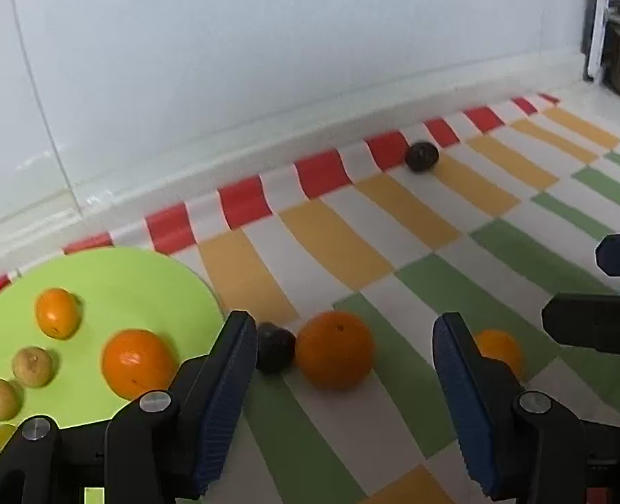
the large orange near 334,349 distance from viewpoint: 20 cm.
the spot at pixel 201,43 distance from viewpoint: 28 cm.
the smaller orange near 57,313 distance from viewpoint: 24 cm.
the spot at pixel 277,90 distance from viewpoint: 34 cm.
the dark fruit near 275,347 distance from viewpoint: 22 cm.
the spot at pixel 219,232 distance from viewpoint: 33 cm.
